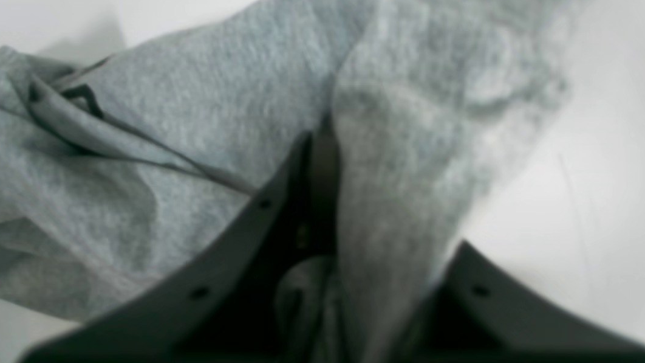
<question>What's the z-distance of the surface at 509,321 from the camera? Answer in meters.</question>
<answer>It's 0.052 meters away.</answer>
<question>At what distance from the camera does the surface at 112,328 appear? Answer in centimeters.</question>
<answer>It's about 5.3 centimeters away.</answer>
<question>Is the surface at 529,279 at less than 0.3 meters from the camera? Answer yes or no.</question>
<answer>yes</answer>
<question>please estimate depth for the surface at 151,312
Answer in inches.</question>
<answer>Its depth is about 2.2 inches.</answer>
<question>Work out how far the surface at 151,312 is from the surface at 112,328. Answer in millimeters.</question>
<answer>About 5 millimeters, straight-line.</answer>
